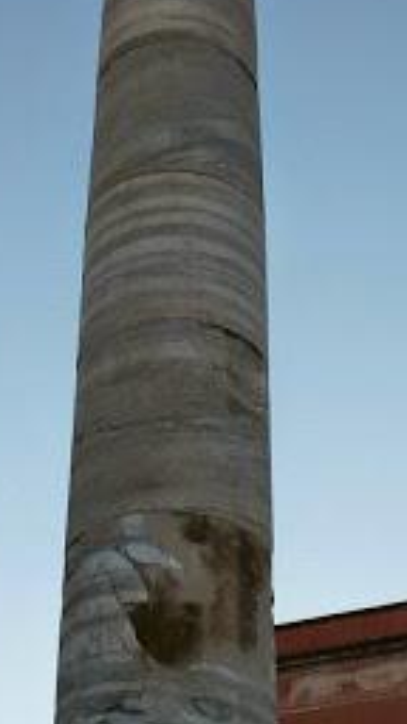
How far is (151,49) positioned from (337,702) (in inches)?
468

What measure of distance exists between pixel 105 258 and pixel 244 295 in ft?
2.16

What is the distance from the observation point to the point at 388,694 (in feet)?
67.6

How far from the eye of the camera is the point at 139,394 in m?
8.55

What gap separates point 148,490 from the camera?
26.9 feet

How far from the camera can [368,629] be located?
21103mm

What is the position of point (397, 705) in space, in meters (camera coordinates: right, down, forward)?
(1.88, 3.34, 20.50)

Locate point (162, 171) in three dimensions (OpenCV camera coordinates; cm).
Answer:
(-19, -86, 938)

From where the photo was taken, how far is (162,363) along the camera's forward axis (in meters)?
8.63

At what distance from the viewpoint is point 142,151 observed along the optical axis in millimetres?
9526

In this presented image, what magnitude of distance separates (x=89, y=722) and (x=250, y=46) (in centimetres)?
409

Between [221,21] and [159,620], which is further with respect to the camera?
[221,21]

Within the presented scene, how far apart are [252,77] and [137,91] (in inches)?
27.5

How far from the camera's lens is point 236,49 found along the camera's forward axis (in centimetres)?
1017

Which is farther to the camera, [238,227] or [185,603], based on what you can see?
[238,227]

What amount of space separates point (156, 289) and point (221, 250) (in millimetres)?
394

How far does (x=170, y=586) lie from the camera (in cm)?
788

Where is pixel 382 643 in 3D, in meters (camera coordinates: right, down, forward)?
(1.77, 2.77, 20.75)

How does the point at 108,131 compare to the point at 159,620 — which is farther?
the point at 108,131

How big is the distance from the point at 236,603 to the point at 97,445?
38.4 inches

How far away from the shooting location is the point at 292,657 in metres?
21.1
